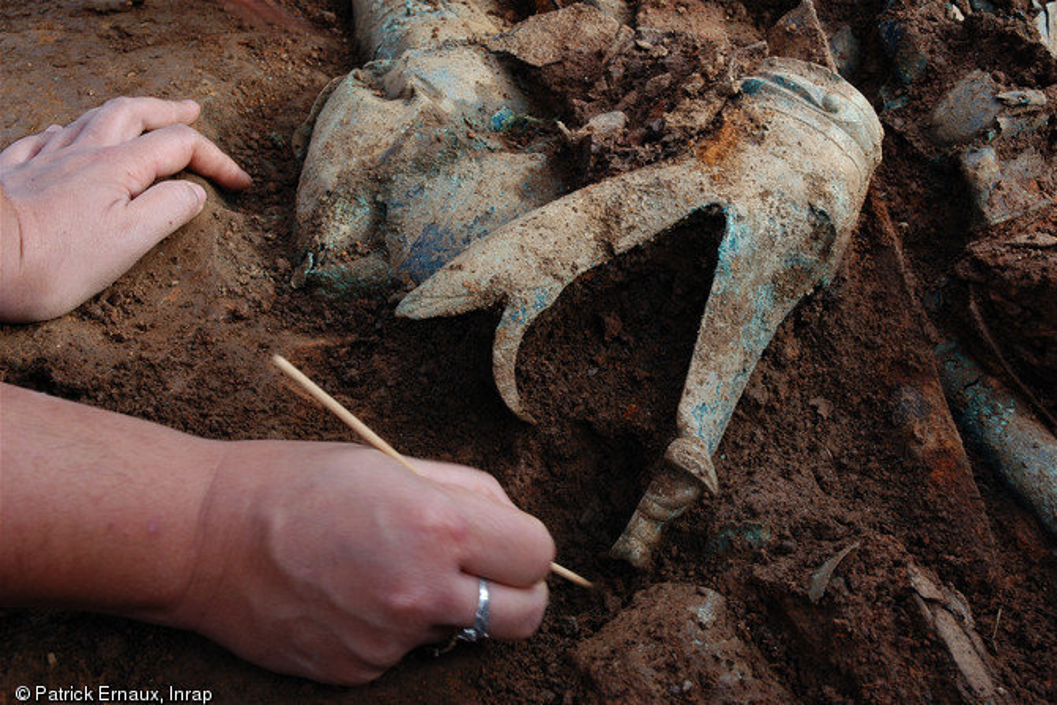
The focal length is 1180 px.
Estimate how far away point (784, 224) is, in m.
0.436
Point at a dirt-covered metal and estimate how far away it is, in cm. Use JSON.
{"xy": [758, 272], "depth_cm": 43.2}
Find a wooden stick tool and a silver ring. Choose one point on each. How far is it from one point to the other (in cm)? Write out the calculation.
Wooden stick tool: pixel (379, 440), depth ≈ 37.7 cm
Silver ring: pixel (477, 615), depth ≈ 34.9 cm
Difference in the image plane ≈ 5.9 cm
Depth difference = 37.7 - 34.9 = 2.8 cm
Distance = sqrt(difference in the image plane^2 + depth difference^2) = sqrt(5.9^2 + 2.8^2) = 6.5 cm
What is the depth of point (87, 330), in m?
0.464
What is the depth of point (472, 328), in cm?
44.3
